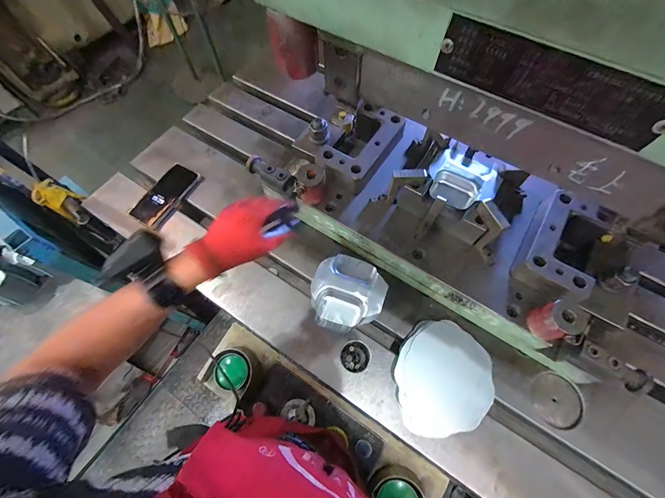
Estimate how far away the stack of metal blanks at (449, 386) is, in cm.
50.4
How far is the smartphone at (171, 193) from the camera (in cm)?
67.2
